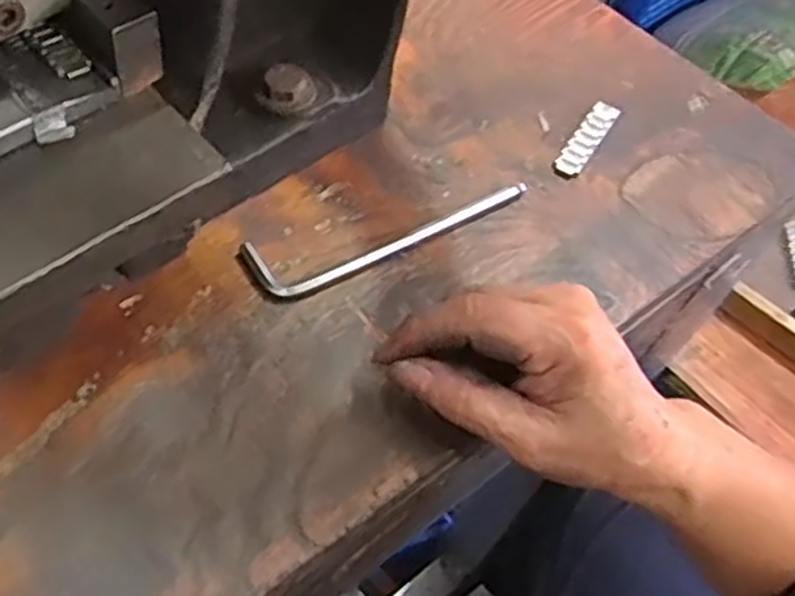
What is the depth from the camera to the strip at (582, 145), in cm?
43.3
